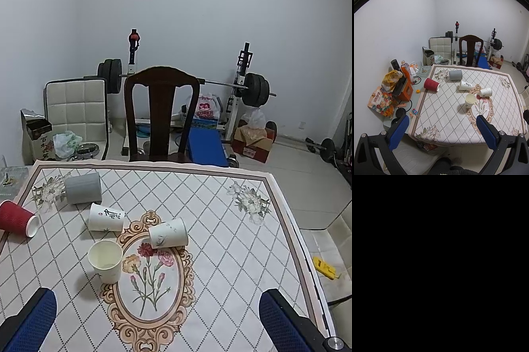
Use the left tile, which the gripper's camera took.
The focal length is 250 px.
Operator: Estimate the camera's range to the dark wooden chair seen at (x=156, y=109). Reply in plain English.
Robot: Along the camera's viewing axis, the dark wooden chair seen at (x=156, y=109) is 55.4 inches out.
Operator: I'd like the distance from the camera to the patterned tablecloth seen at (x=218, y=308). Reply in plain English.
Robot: The patterned tablecloth seen at (x=218, y=308) appears at a camera distance of 19.4 inches.
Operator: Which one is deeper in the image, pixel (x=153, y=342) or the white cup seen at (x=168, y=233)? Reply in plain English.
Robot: Comparing how far the white cup seen at (x=168, y=233) and pixel (x=153, y=342) are from the camera, the farther is the white cup seen at (x=168, y=233).
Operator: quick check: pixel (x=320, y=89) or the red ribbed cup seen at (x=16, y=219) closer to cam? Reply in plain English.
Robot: Between pixel (x=320, y=89) and the red ribbed cup seen at (x=16, y=219), the one more in the foreground is the red ribbed cup seen at (x=16, y=219).
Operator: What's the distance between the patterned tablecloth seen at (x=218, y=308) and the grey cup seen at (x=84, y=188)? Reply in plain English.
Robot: Measured in 3D, the distance from the patterned tablecloth seen at (x=218, y=308) to the grey cup seen at (x=84, y=188) is 18.9 inches.
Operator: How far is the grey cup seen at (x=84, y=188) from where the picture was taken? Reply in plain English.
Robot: The distance between the lens and the grey cup seen at (x=84, y=188) is 26.0 inches.
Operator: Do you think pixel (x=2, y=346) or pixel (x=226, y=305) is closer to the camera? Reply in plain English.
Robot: Looking at pixel (x=2, y=346) and pixel (x=226, y=305), what sits nearer the lens is pixel (x=2, y=346).
